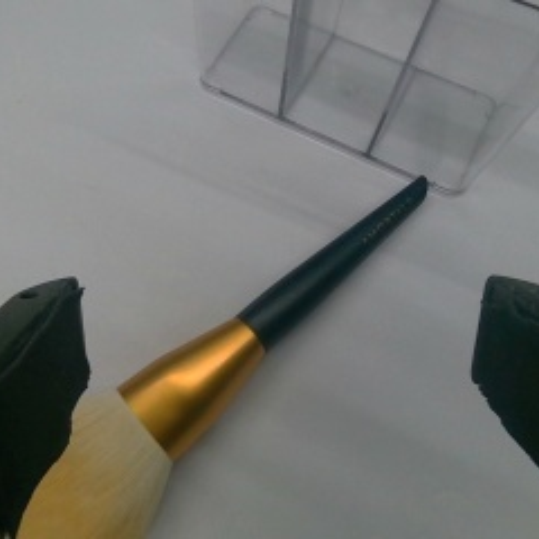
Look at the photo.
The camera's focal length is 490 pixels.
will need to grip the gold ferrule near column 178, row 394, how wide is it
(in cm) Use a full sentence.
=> A gripper closing on the gold ferrule near column 178, row 394 needs an opening of about 2.4 centimeters.
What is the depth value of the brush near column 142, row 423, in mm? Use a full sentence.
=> The brush near column 142, row 423 appears at a camera distance of 149 millimeters.
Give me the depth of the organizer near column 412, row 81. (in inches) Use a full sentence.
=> From the lens, the organizer near column 412, row 81 is about 6.4 inches away.
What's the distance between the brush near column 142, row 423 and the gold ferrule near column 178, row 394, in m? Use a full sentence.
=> The 3D distance between the brush near column 142, row 423 and the gold ferrule near column 178, row 394 comes to 0.014 meters.
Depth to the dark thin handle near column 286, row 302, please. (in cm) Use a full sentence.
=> The distance between the lens and the dark thin handle near column 286, row 302 is 17.3 centimeters.
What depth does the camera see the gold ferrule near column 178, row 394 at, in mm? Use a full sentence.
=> The estimated depth of the gold ferrule near column 178, row 394 from the camera is 154 millimeters.
